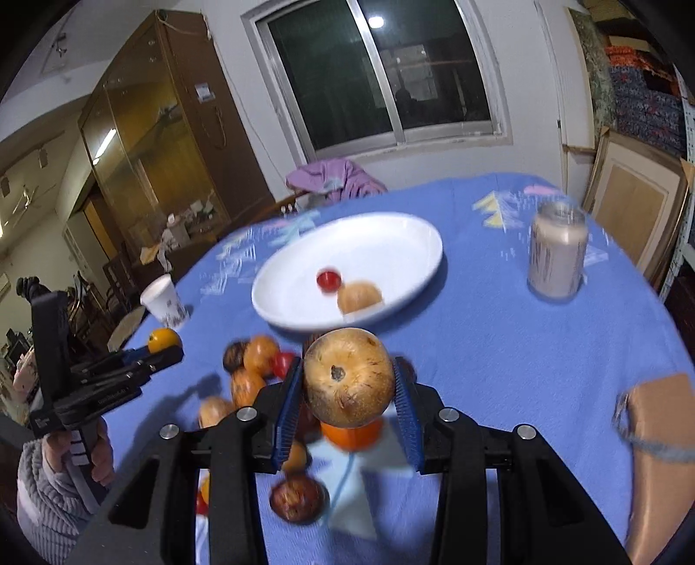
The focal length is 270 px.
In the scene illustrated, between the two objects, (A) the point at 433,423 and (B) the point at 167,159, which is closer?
(A) the point at 433,423

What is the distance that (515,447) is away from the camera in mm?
56

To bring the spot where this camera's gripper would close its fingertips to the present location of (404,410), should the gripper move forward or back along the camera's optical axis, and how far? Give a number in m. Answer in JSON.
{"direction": "back", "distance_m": 0.041}

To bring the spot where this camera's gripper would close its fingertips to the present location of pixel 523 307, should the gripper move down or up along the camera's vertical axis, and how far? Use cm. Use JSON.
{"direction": "up", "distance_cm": 2.5}

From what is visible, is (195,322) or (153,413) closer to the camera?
(153,413)

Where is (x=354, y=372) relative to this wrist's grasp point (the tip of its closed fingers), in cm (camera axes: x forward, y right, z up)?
(-2.3, 0.1, 0.6)

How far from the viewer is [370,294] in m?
0.268

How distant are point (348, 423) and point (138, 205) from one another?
6.628 ft

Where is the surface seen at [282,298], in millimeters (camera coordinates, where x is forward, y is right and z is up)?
(359, -91, -3)

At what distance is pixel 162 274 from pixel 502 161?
2.023 metres

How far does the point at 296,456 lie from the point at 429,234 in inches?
11.75

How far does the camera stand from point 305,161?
1.441 meters

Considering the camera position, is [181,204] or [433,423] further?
[181,204]

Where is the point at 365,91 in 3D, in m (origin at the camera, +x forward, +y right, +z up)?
(1.126, 0.089, 1.103)

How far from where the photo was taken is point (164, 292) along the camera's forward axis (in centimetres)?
37.2

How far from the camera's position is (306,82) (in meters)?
1.157

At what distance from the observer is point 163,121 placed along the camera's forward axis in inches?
35.83

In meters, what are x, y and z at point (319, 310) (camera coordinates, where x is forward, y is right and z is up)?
(0.319, -0.036, -0.016)

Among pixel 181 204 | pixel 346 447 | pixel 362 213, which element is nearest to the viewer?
pixel 346 447

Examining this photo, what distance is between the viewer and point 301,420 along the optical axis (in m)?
0.184

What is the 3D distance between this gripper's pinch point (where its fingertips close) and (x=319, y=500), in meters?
0.105

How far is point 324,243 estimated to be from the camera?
1.442 feet

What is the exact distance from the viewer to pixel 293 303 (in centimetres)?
35.0

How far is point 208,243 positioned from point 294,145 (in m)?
0.745

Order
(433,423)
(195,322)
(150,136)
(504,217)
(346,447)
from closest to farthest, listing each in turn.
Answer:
1. (433,423)
2. (346,447)
3. (504,217)
4. (195,322)
5. (150,136)

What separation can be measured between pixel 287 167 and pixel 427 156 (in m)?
0.782

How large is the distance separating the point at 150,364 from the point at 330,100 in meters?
1.558
